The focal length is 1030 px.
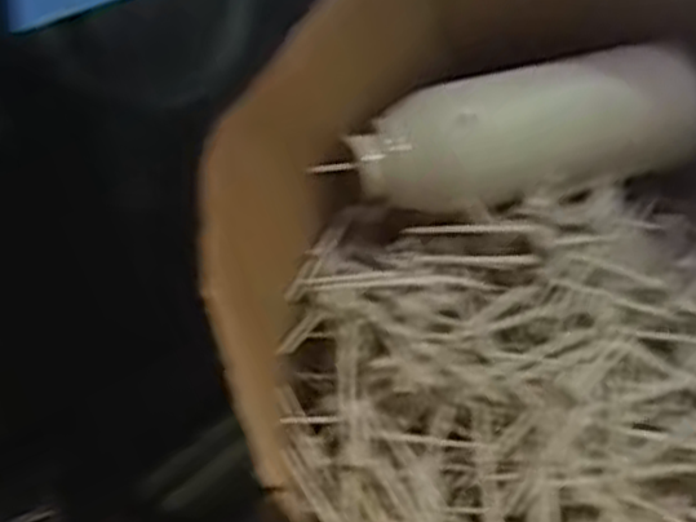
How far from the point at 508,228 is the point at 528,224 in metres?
0.031

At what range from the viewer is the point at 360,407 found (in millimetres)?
982

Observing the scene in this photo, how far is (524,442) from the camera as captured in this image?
89.2 centimetres

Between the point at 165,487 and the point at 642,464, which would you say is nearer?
the point at 642,464

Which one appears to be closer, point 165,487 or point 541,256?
point 541,256

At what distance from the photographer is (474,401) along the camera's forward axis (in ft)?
3.069

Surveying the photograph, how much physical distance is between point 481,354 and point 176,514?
0.509 metres

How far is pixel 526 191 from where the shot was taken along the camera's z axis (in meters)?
1.026

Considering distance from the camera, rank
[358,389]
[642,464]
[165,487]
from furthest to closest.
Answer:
1. [165,487]
2. [358,389]
3. [642,464]

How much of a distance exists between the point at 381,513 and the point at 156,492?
1.481ft

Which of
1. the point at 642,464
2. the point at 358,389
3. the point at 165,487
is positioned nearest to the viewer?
the point at 642,464

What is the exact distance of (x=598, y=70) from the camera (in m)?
1.027

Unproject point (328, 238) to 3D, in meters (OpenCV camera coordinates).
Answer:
(-0.021, -0.024, 1.102)

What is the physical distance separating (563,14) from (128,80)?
46.1cm

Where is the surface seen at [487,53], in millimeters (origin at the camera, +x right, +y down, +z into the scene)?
(145, -215, 1068)

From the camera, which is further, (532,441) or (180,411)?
(180,411)

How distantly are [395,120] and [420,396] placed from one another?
281 mm

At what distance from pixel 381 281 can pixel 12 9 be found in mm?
586

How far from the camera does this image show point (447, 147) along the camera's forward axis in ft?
3.253

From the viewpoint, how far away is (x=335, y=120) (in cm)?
101.9

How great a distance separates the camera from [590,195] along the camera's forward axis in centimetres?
104.3

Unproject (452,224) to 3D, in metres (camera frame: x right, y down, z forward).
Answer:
(0.107, -0.038, 1.050)

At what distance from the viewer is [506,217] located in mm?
1037
